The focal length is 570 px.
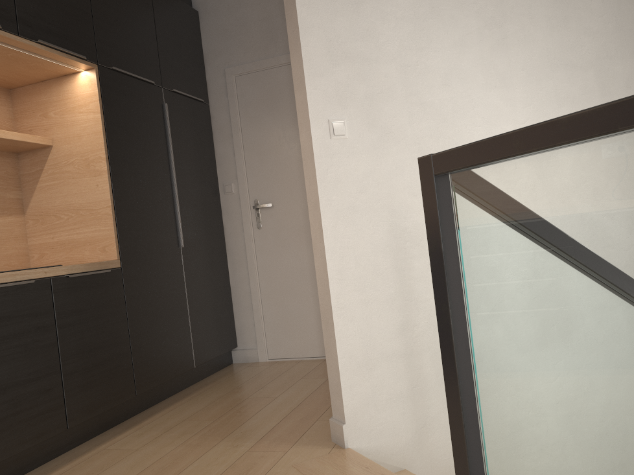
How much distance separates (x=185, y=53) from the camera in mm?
3949

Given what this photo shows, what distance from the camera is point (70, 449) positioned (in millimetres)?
2653

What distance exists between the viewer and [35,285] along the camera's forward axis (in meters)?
2.50

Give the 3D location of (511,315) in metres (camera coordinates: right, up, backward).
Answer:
(0.40, -0.16, -1.18)

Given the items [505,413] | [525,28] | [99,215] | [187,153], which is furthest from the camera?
[187,153]

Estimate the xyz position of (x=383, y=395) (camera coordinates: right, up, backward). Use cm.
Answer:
(27, -65, -236)

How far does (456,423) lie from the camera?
1340mm

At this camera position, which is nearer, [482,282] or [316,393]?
[482,282]

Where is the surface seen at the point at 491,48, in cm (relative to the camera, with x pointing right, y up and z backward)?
(83, 89, -272)

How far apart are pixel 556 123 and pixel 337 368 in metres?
1.51

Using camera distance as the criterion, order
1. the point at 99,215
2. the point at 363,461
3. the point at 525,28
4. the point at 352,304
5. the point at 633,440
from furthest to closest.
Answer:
the point at 99,215 > the point at 525,28 > the point at 352,304 > the point at 363,461 > the point at 633,440

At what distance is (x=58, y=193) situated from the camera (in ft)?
10.3

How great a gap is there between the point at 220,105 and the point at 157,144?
82cm

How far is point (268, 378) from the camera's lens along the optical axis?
360 cm

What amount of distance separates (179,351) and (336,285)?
1.59m

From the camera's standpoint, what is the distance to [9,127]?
10.5 ft

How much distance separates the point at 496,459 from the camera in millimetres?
1262

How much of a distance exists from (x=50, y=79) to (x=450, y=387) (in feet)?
9.18

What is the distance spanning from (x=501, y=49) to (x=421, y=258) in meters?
1.11

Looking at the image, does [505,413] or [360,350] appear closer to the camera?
[505,413]

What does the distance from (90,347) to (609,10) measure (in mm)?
3214

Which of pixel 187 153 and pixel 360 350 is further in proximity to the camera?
pixel 187 153

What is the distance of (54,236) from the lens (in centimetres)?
317
